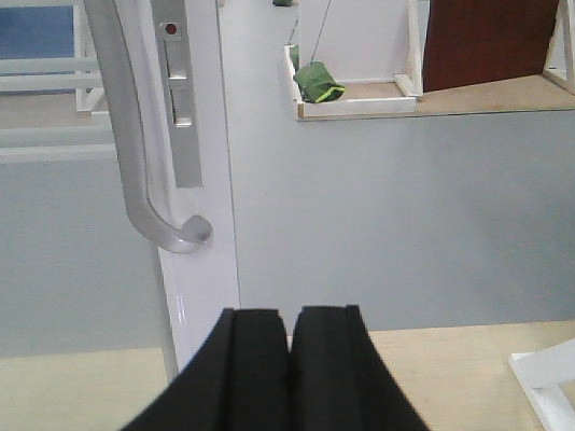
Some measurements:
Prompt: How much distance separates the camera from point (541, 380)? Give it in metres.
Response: about 1.186 metres

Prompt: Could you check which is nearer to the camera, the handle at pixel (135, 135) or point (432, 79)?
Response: the handle at pixel (135, 135)

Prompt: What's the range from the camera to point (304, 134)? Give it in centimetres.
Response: about 254.9 centimetres

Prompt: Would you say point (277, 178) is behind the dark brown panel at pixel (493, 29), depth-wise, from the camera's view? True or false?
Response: false

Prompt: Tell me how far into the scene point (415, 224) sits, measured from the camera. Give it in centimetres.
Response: about 187.4 centimetres

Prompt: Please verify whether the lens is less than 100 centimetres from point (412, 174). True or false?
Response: false

